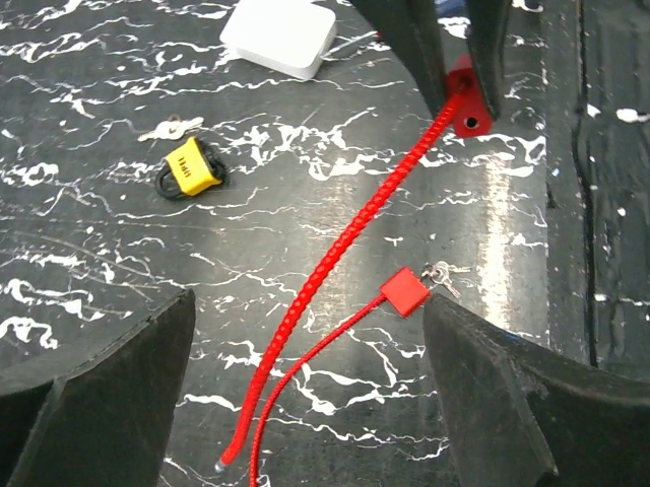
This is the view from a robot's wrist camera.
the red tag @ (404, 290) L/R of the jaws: right
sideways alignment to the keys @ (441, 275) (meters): right by 0.114
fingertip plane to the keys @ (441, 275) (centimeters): 14.6
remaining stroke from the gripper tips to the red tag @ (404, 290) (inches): 5.0
